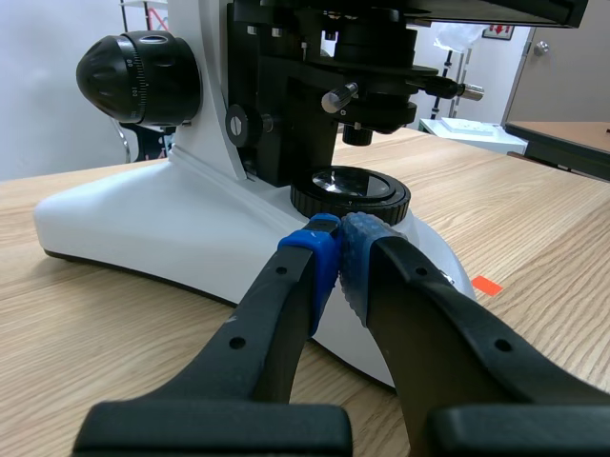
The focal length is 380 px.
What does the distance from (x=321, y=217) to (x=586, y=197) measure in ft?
1.658

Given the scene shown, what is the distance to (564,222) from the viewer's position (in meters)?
0.404

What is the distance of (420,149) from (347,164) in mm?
180

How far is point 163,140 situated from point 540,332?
1130mm

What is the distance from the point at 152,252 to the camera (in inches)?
8.76

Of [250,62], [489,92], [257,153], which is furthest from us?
[489,92]

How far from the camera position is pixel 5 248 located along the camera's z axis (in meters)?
0.271

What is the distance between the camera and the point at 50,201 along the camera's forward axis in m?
0.244

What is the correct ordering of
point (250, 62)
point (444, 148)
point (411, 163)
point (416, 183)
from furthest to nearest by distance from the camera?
point (444, 148), point (411, 163), point (416, 183), point (250, 62)

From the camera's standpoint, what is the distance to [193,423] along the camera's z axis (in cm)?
4.4

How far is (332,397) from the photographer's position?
0.183m

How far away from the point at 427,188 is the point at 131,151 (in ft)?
3.727

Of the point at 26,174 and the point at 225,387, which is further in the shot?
the point at 26,174

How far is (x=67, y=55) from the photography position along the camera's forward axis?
106.7cm

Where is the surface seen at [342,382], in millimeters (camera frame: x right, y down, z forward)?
(18, 75, 191)

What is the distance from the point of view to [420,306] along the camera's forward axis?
0.273 feet

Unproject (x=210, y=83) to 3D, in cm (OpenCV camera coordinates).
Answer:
(-5.6, -8.7, 21.4)

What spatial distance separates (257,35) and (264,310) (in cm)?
15.7

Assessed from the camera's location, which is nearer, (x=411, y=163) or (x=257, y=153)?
(x=257, y=153)

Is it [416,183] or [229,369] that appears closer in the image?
[229,369]

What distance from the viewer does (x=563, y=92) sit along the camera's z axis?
2.170m

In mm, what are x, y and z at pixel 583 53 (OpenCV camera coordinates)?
(1520, -1005, 2048)

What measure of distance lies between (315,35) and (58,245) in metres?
0.208
